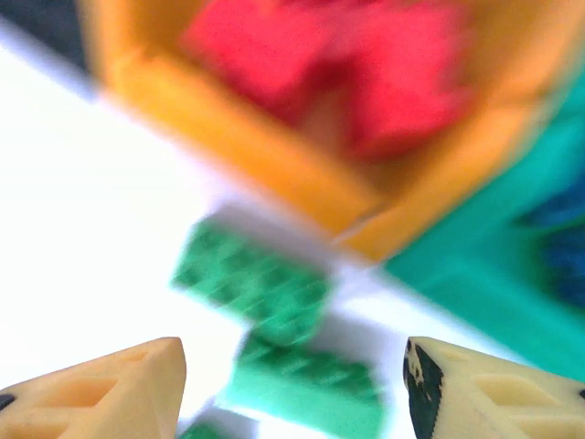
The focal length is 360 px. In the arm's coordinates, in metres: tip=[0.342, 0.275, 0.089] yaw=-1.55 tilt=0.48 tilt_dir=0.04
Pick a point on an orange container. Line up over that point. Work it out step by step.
Orange container: at (390, 200)
Where the gripper would land: (295, 309)
Offset right in the picture ~ 0.032 m
Offset up in the picture ~ 0.041 m
Picture right, in the arm's axes = (cos(yaw), sin(yaw)) = (cos(-1.55), sin(-1.55)) = (0.021, -1.000)
Picture up, in the arm's axes = (-sin(yaw), cos(yaw)) = (1.000, 0.021)
Move = offset right * picture right + offset up * picture up = 0.032 * (0.021, -1.000) + 0.041 * (1.000, 0.021) = (0.042, -0.031) m
Goal = tip + move = (0.342, 0.275) + (0.042, -0.031) = (0.384, 0.244) m
Distance to move = sqrt(0.042**2 + (-0.031)**2) = 0.052 m
Lined up before the move (within 0.02 m)? 0.052 >= 0.02, so no
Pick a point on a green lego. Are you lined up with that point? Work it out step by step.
Green lego: at (322, 392)
Where the gripper would land: (295, 309)
Offset right in the picture ~ 0.010 m
Offset up in the picture ~ -0.029 m
Picture right, in the arm's axes = (cos(yaw), sin(yaw)) = (cos(-1.55), sin(-1.55)) = (0.021, -1.000)
Picture up, in the arm's axes = (-sin(yaw), cos(yaw)) = (1.000, 0.021)
Move = offset right * picture right + offset up * picture up = 0.010 * (0.021, -1.000) + (-0.029) * (1.000, 0.021) = (-0.029, -0.011) m
Goal = tip + move = (0.342, 0.275) + (-0.029, -0.011) = (0.313, 0.264) m
Distance to move = sqrt((-0.029)**2 + (-0.011)**2) = 0.031 m
Lined up (within 0.02 m)? 0.031 >= 0.02, so no
